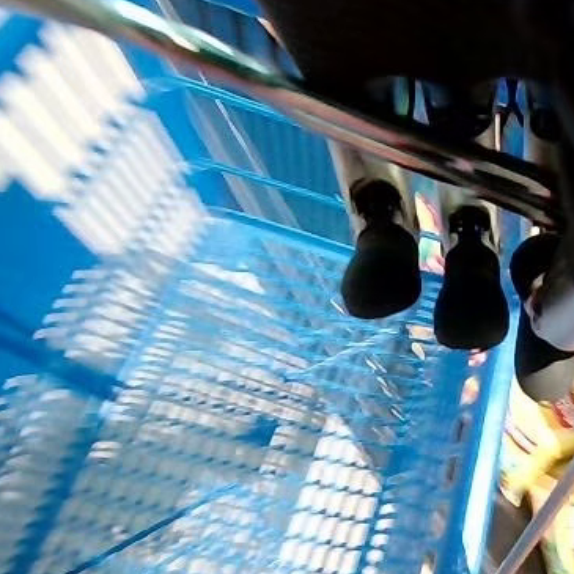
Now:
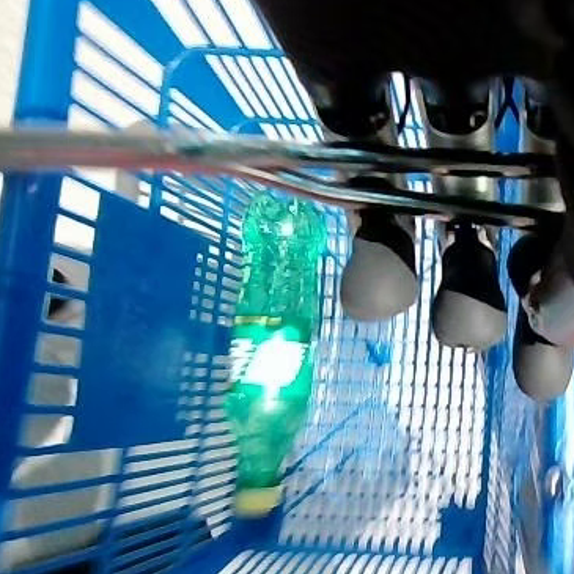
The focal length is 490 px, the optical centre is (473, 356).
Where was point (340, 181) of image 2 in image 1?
moved
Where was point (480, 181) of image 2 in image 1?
moved
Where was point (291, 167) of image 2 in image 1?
moved
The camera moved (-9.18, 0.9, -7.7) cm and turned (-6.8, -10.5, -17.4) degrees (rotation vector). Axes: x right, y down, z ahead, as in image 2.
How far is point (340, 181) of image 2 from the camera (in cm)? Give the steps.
Same point in image 1: it moved, so can't triangulate
Depth ≈ 11.6 cm
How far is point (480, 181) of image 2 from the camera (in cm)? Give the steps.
Same point in image 1: it moved, so can't triangulate
Depth ≈ 12.0 cm
